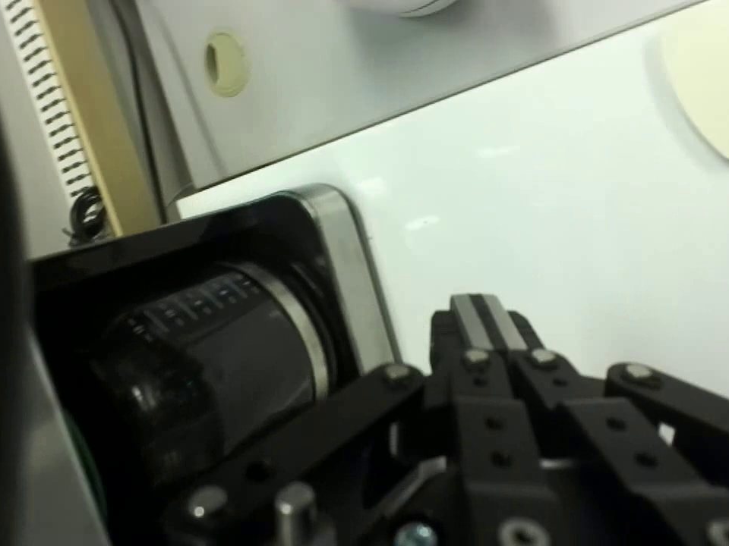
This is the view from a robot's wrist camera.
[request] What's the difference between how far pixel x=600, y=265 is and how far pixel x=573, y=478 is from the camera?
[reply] 234 millimetres
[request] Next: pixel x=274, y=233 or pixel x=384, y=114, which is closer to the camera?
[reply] Pixel x=274, y=233
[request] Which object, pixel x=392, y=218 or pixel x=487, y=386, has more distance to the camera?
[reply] Pixel x=392, y=218
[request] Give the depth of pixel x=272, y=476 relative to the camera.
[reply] 89 millimetres
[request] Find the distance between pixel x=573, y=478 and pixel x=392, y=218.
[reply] 316 millimetres
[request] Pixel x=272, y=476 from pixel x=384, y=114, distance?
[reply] 469 millimetres
